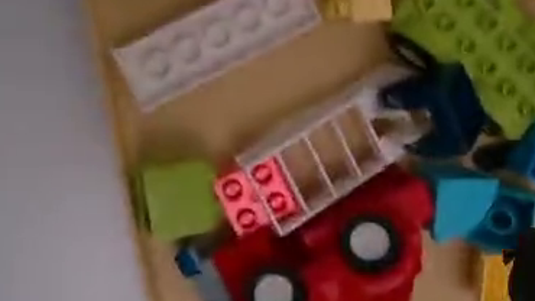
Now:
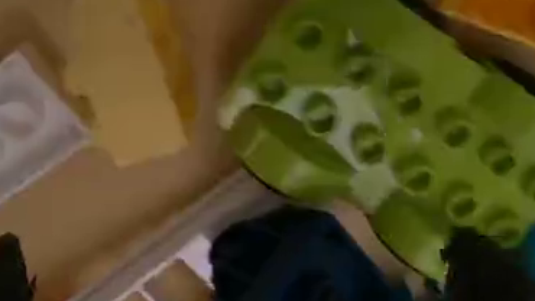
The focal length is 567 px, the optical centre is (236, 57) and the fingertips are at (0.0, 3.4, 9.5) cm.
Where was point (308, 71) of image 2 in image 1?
out of view
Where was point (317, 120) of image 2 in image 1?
[445, 24]
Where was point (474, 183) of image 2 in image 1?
[516, 76]
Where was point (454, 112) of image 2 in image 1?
[509, 34]
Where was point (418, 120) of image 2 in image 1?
[492, 35]
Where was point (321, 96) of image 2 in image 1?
[448, 12]
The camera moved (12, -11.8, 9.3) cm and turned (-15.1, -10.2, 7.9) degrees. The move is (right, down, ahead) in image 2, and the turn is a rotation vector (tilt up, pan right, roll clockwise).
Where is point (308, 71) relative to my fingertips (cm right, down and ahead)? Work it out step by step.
In image 1: out of view, so can't triangulate
Estimated depth ≈ 14.1 cm
Right of the camera = (x − centre x) × depth / focal length = (308 − 236) × 14.1 / 567 = 1.8 cm
Down from the camera = (y − centre y) × depth / focal length = (71 − 57) × 14.1 / 567 = 0.3 cm
Offset = (right, down, depth) − fingertips = (1.8, 0.3, 14.1) − (0.0, 3.4, 9.5) = (1.8, -3.1, 4.6) cm
Between the fingers? no
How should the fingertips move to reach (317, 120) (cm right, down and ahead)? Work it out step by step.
In image 1: (445, 24)
Lens distortion: small
Corrected for the turn = (445, 24) rotated by (15.1, 10.2, -7.9) degrees = (568, -184)
Disparity in y = -184 − 120 = -304 px
Pixels from centre = -184 − 57 = -241 px
Depth = (focal length × move down − pixels from centre × move ahead) / disparity = (567 × (-11.8) − (-241) × 9.3) / (-304) = (-6690.6 − (-2241.3)) / (-304) = -4449.3 / (-304) = 14.6 cm
Right of the camera = (x − centre x) × depth / focal length = (317 − 236) × 14.6 / 567 = 2.1 cm
Down from the camera = (y − centre y) × depth / focal length = (120 − 57) × 14.6 / 567 = 1.6 cm
Offset = (right, down, depth) − fingertips = (2.1, 1.6, 14.6) − (0.0, 3.4, 9.5) = (2.1, -1.8, 5.1) cm
Between the fingers? no
